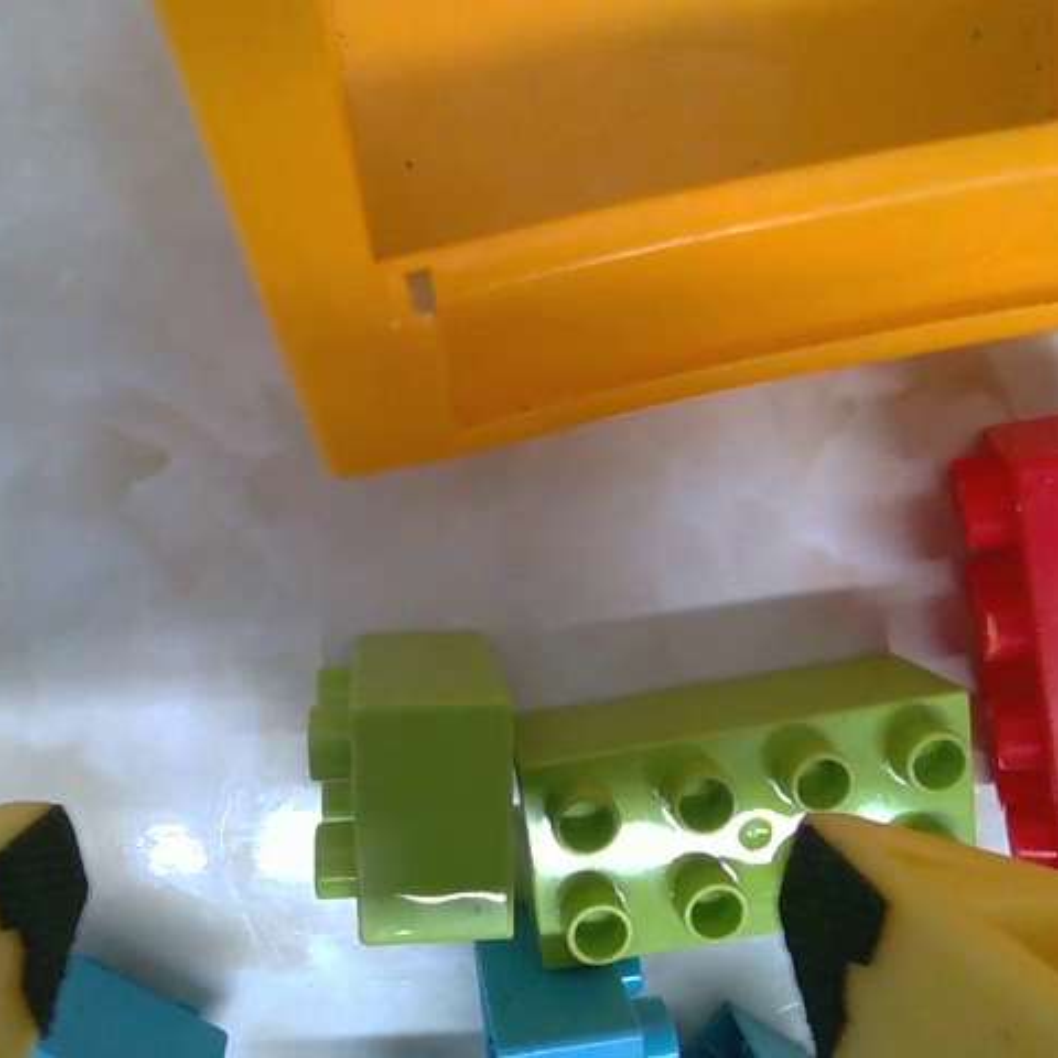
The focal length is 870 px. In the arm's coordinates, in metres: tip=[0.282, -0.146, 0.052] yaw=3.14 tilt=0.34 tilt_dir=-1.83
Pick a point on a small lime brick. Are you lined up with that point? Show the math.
Small lime brick: at (426, 783)
Going straight down, the gripper lands at: (421, 810)
Gap right in the picture ≈ 0.000 m
Gap up in the picture ≈ 0.003 m
Picture right, in the arm's axes = (cos(yaw), sin(yaw)) = (cos(3.14), sin(3.14)) = (-1.000, 0.002)
Picture up, in the arm's axes = (-sin(yaw), cos(yaw)) = (-0.002, -1.000)
Move = gap right × picture right + gap up × picture up = 0.000 × (-1.000, 0.002) + 0.003 × (-0.002, -1.000) = (0.000, -0.003) m
Goal = tip + move = (0.282, -0.146) + (0.000, -0.003) = (0.282, -0.149) m
Length of the move = √(0.000² + (-0.003)²) = 0.003 m
Lined up (within 0.02 m)? 0.003 < 0.02, so yes
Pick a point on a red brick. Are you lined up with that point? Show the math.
Red brick: at (1054, 640)
Going straight down, the gripper lands at: (421, 810)
Gap right in the picture ≈ 0.081 m
Gap up in the picture ≈ 0.019 m
Picture right, in the arm's axes = (cos(yaw), sin(yaw)) = (cos(3.14), sin(3.14)) = (-1.000, 0.002)
Picture up, in the arm's axes = (-sin(yaw), cos(yaw)) = (-0.002, -1.000)
Move = gap right × picture right + gap up × picture up = 0.081 × (-1.000, 0.002) + 0.019 × (-0.002, -1.000) = (-0.081, -0.019) m
Goal = tip + move = (0.282, -0.146) + (-0.081, -0.019) = (0.201, -0.165) m
Length of the move = √((-0.081)² + (-0.019)²) = 0.083 m
Lined up (within 0.02 m)? 0.083 ≥ 0.02, so no
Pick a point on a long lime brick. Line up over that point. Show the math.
Long lime brick: at (746, 805)
Going straight down, the gripper lands at: (421, 810)
Gap right in the picture ≈ 0.045 m
Gap up in the picture ≈ -0.006 m
Picture right, in the arm's axes = (cos(yaw), sin(yaw)) = (cos(3.14), sin(3.14)) = (-1.000, 0.002)
Picture up, in the arm's axes = (-sin(yaw), cos(yaw)) = (-0.002, -1.000)
Move = gap right × picture right + gap up × picture up = 0.045 × (-1.000, 0.002) + (-0.006) × (-0.002, -1.000) = (-0.045, 0.006) m
Goal = tip + move = (0.282, -0.146) + (-0.045, 0.006) = (0.237, -0.140) m
Length of the move = √((-0.045)² + 0.006²) = 0.045 m
Already lined up (within 0.02 m)? 0.045 ≥ 0.02, so no
